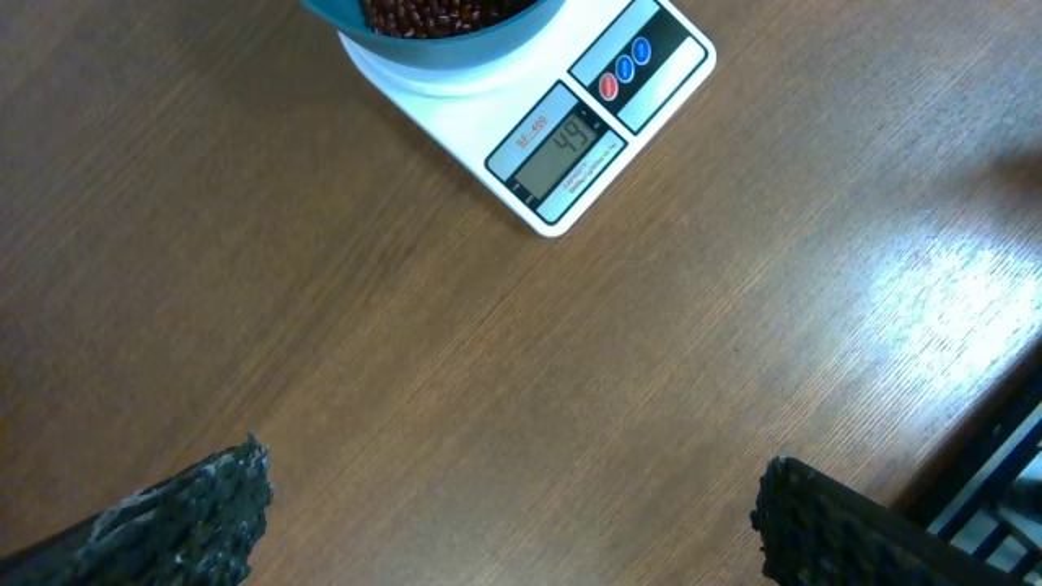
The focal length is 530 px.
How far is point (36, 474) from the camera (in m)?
0.330
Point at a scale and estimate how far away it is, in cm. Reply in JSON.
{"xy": [544, 116], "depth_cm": 30.9}
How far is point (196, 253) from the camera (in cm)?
33.4
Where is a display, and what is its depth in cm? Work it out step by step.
Pixel: (570, 144)
Opposite edges: (526, 188), (586, 123)
Apparent size = √((586 - 526)² + (188 - 123)²) = 88 px
Physical size ≈ 5.2 cm
Distance from the camera = focal length × physical size / apparent size = 530 × 5.2 / 88 = 31.3 cm
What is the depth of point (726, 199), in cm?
32.2
